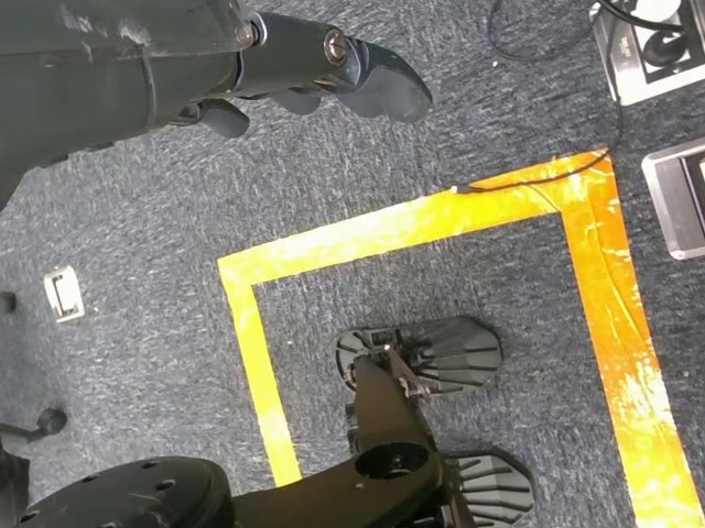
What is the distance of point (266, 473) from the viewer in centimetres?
81.8

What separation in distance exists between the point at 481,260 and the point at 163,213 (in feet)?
1.833

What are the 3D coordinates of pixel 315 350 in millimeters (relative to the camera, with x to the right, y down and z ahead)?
(-58, 133, 732)

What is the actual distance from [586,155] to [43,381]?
1.207 m

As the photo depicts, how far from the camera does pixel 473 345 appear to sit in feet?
2.015

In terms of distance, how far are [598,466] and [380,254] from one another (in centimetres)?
36.3

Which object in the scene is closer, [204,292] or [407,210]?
[407,210]

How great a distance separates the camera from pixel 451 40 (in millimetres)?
588

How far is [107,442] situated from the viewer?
1.010 meters

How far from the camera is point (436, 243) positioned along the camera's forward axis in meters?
0.627

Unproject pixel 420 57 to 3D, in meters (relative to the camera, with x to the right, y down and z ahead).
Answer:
(0.084, -0.261, 0.606)

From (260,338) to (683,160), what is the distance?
60.1cm

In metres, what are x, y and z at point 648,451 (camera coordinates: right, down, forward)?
(0.329, 0.210, 0.561)

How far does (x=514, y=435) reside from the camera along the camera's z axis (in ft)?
2.031

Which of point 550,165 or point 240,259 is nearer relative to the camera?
point 550,165

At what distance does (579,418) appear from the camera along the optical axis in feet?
1.920

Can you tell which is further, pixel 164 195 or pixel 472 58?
pixel 164 195

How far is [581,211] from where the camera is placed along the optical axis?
0.556m

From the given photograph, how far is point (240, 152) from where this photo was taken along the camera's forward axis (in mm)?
742

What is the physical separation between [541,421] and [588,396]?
6.4 centimetres

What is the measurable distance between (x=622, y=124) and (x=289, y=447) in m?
0.652
